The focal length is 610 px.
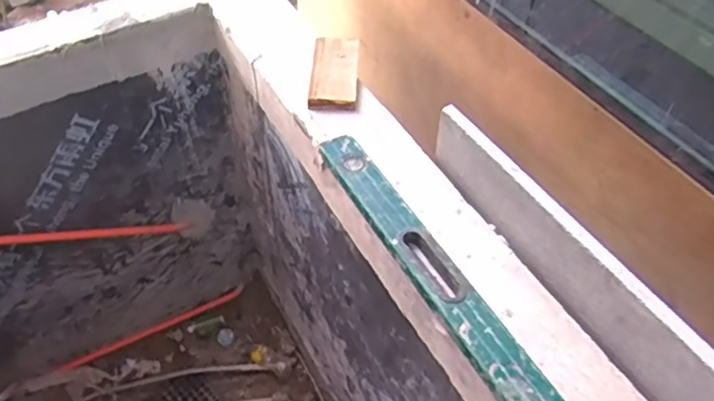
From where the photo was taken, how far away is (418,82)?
1418 mm

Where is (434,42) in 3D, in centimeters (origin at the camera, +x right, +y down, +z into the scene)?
(15.6, -32.6, 128.1)

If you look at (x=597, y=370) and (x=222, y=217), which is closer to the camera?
(x=597, y=370)

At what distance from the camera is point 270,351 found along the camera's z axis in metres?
1.957

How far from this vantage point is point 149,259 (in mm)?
1786

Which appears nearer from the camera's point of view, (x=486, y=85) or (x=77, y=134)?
(x=486, y=85)

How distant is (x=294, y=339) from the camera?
6.582ft

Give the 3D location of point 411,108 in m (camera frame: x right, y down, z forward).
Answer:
(0.129, -0.223, 1.503)

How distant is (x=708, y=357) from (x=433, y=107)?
85.4 cm

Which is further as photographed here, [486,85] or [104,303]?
[104,303]

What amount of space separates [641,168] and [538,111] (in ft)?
0.727

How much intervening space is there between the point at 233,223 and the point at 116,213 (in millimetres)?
401

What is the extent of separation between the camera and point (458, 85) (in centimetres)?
126.8

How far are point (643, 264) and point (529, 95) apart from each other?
328 millimetres

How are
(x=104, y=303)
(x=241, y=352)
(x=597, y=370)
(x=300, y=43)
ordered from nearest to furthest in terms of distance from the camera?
(x=597, y=370) < (x=300, y=43) < (x=104, y=303) < (x=241, y=352)

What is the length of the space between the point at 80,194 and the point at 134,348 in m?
0.759

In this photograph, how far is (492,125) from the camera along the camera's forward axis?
4.012 feet

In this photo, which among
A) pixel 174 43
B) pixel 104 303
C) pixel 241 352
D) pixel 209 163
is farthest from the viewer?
pixel 241 352

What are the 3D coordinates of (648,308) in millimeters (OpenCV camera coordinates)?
(319, 120, 707)

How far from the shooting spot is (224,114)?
1552mm

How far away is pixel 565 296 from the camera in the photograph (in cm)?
83.5

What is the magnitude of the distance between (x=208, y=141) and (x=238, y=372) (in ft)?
2.648

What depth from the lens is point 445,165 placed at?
980mm
